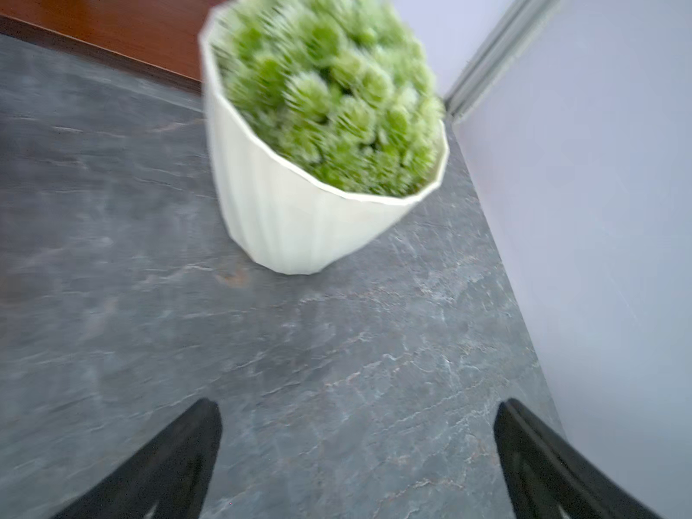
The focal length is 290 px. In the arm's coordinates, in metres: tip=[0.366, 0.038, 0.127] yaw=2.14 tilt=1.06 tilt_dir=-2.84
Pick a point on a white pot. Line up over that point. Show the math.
White pot: at (296, 222)
Spot straight below the gripper: (276, 429)
Offset right in the image ≈ -0.021 m (measured in the arm's xy plane; from this camera angle, the point appears right of the landing spot)
Offset up in the image ≈ 0.084 m
Image right, in the arm's axes = (cos(yaw), sin(yaw)) = (cos(2.14), sin(2.14)) = (-0.539, 0.842)
Image up, in the arm's axes = (-sin(yaw), cos(yaw)) = (-0.842, -0.539)
Move = offset right × image right + offset up × image up = -0.021 × (-0.539, 0.842) + 0.084 × (-0.842, -0.539) = (-0.059, -0.063) m
New position = tip + move = (0.366, 0.038) + (-0.059, -0.063) = (0.307, -0.025) m
Distance to move = √((-0.059)² + (-0.063)²) = 0.086 m
Lined up before the move (within 0.02 m)? 0.086 ≥ 0.02, so no
